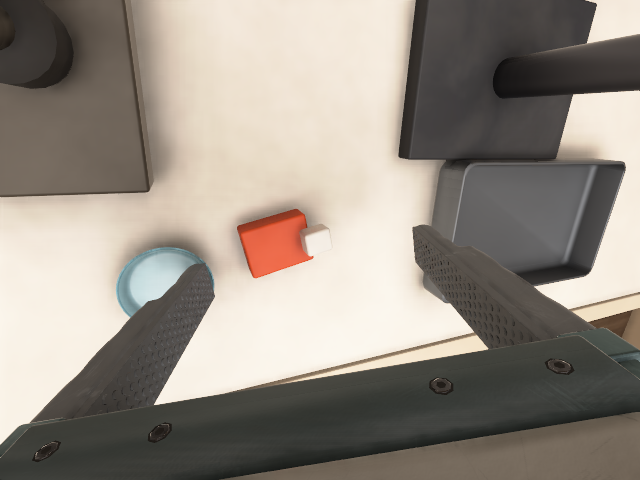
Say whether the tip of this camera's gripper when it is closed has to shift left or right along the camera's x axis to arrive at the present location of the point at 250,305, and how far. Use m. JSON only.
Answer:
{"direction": "left", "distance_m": 0.047}

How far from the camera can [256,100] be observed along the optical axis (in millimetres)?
205

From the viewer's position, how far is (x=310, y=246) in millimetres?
216

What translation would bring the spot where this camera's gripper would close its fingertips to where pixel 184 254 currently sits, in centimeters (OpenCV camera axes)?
(-8.1, -0.5, 0.4)

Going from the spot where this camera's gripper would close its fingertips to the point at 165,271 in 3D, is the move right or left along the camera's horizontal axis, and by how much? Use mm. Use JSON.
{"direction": "left", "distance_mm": 93}

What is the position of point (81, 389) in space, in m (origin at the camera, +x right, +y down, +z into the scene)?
(-0.074, 0.047, 0.103)

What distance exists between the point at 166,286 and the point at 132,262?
0.092 feet

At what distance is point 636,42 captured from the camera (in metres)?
0.169

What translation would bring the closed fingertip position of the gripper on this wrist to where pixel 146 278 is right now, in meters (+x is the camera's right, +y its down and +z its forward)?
(-0.104, 0.010, 0.001)

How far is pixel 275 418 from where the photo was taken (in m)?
0.067

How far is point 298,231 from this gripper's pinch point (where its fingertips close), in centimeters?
2.8

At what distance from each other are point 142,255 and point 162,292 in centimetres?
3.2

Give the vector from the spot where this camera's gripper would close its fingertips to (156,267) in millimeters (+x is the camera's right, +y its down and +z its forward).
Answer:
(-98, 3, 1)

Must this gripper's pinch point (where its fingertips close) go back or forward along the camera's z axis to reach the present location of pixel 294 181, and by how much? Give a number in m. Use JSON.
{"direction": "forward", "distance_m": 0.023}

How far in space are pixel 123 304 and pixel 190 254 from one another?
50mm

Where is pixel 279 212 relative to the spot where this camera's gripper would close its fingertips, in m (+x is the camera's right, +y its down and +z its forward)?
(-0.023, -0.033, 0.027)

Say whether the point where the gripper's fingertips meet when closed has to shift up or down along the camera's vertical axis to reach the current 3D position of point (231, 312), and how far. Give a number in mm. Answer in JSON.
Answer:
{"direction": "down", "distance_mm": 40}

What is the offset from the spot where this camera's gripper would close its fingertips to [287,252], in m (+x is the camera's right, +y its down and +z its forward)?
(-0.017, -0.005, 0.019)

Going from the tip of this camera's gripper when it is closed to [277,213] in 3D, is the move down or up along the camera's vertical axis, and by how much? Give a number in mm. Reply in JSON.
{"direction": "up", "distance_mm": 33}

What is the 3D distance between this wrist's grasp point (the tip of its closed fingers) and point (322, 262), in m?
0.054
